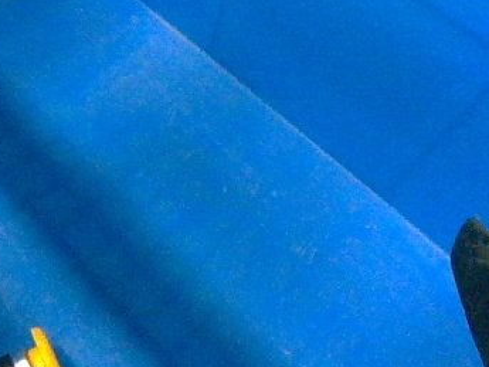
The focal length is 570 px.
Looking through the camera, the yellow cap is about 24 centimeters away.
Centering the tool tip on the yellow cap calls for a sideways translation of 6 centimeters to the left.
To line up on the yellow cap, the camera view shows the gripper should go down.
